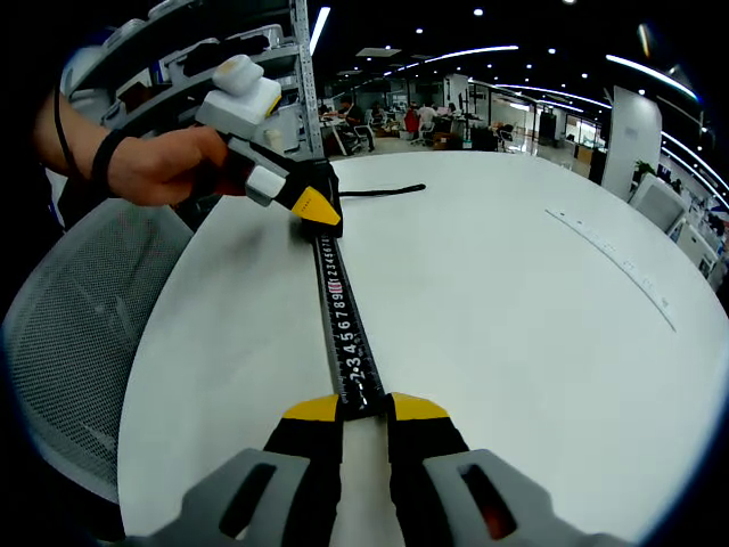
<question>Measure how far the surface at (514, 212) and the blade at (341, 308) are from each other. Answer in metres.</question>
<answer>roughly 0.30 m</answer>
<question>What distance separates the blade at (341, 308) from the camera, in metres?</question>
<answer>The depth is 0.17 m.</answer>
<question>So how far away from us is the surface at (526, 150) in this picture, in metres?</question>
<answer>The camera is 3.87 m from the surface at (526, 150).</answer>
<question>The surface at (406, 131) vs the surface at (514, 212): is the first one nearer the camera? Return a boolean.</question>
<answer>false</answer>
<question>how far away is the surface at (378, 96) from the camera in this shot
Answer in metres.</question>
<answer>The depth is 4.78 m.</answer>
